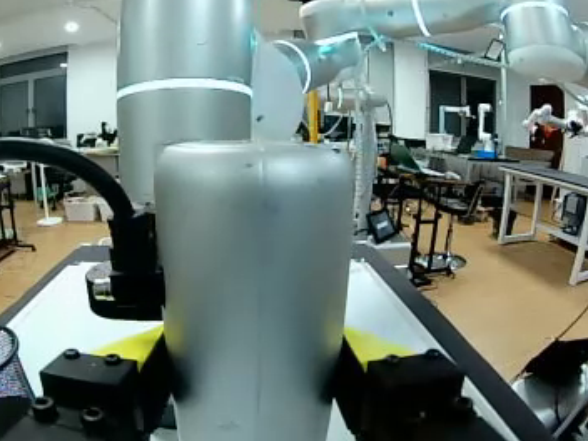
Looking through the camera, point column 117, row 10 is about 133 in away.
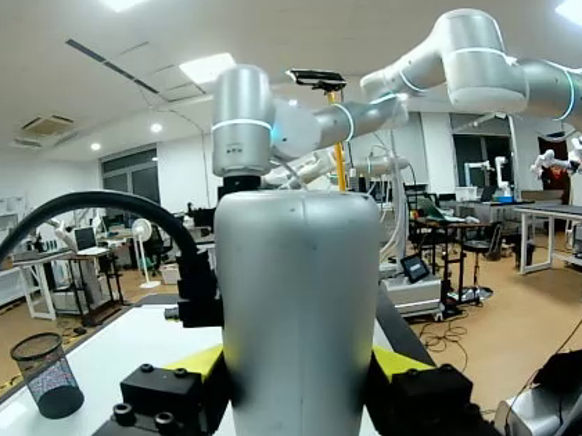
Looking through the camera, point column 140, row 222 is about 154 in away.
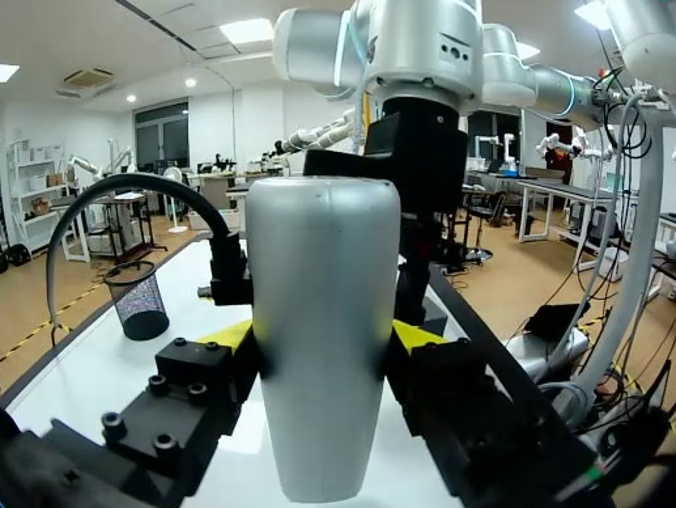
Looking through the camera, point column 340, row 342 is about 3 in away.
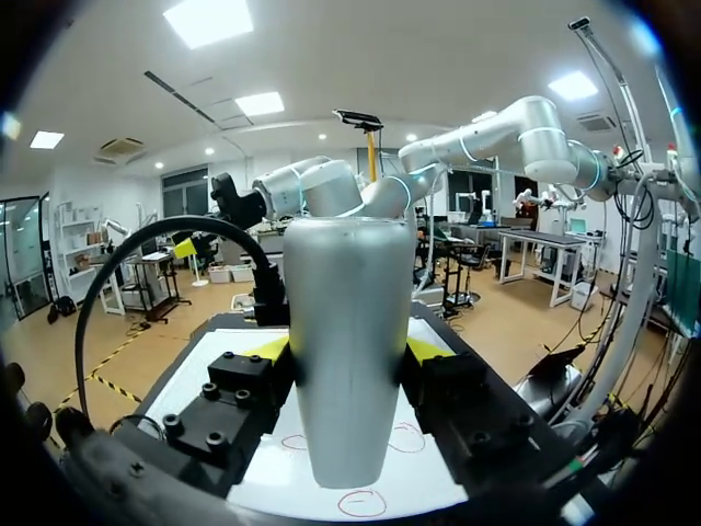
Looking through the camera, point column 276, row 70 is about 70 in away.
